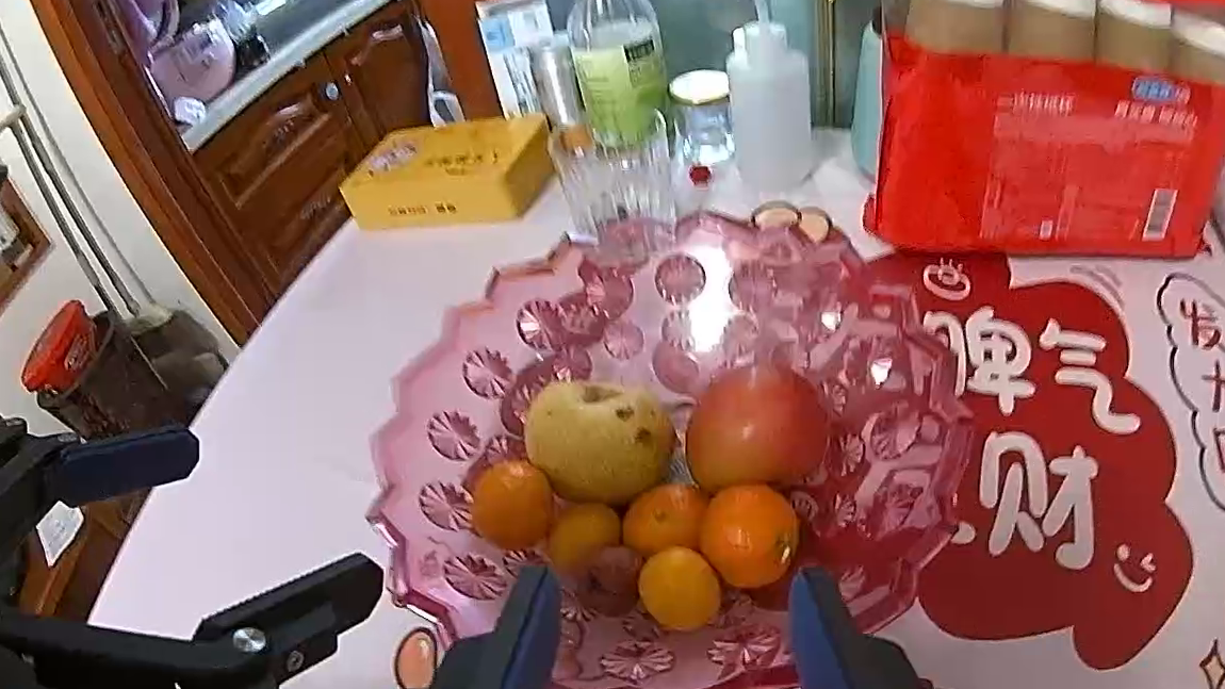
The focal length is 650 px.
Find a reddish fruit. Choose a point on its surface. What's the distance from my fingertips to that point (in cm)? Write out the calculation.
Where the fingertips would meet: at (678, 591), depth ≈ 12.9 cm
Reddish fruit: at (756, 426), depth ≈ 28.1 cm
Ahead = object depth − fingertip depth = 28.1 − 12.9 = 15.2 cm
Right of the fingertips ≈ 3.5 cm
Down from the fingertips ≈ -3.0 cm
Straight-line distance = √(ahead² + right² + down²) = √(15.2² + 3.5² + (-3.0)²) = 15.9 cm
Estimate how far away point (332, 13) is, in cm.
122.2
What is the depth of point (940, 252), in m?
0.423
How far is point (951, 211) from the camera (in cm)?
38.6
